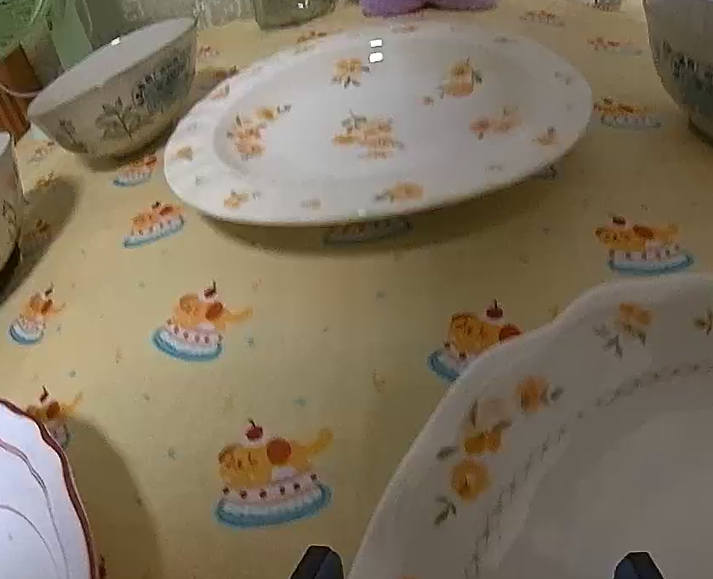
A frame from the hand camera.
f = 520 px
* **point (448, 268) distance to camera:** 19.7 cm.
* **point (408, 503) to point (705, 576) straight line:** 8.4 cm.
* **point (408, 503) z-depth:** 10.4 cm.
* **farther from lens, point (455, 372) or point (624, 121):** Point (624, 121).
* **point (495, 215) vs point (156, 434) farther:** Point (495, 215).
* **camera depth of point (705, 576):** 9.8 cm.
* **point (156, 434) to point (495, 215) straight line:** 15.7 cm.
